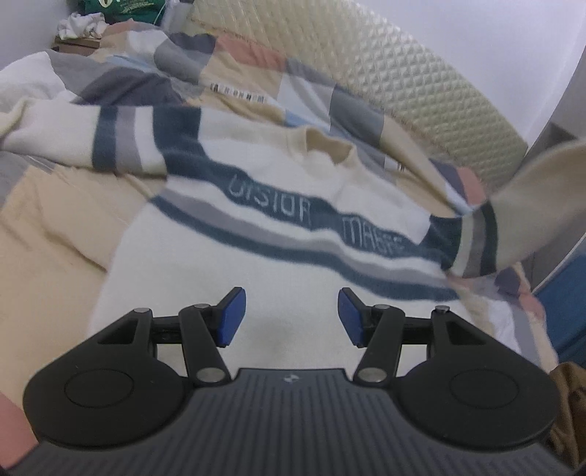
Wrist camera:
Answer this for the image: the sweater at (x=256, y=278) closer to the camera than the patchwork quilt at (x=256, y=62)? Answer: Yes.
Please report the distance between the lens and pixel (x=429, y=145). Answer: 112.9 centimeters.
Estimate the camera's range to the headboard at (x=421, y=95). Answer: 101.5 centimeters.
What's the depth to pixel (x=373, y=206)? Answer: 54.2 centimeters.
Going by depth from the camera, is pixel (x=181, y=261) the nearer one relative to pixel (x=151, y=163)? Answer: Yes.
